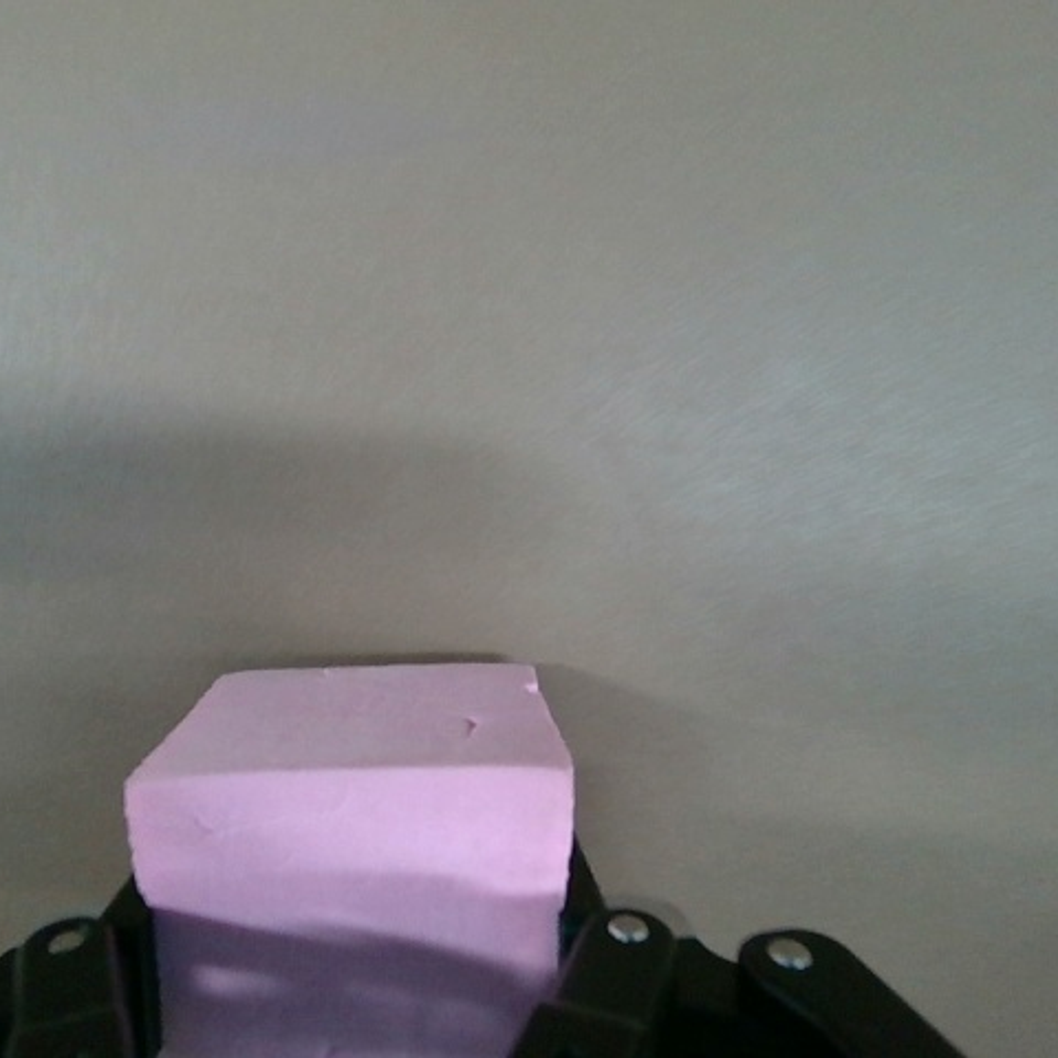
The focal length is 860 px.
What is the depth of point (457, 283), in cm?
17.8
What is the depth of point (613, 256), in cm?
17.6
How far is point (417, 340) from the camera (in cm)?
18.0
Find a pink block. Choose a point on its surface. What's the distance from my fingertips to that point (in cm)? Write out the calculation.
Where the fingertips would meet: pixel (372, 843), depth ≈ 16.4 cm
Pink block: pixel (351, 832), depth ≈ 11.8 cm
Forward = object depth − fingertip depth = 11.8 − 16.4 = -4.6 cm
Right of the fingertips ≈ 0.0 cm
Down from the fingertips ≈ -1.8 cm
Straight-line distance = √(forward² + right² + down²) = √((-4.6)² + 0.0² + (-1.8)²) = 4.9 cm
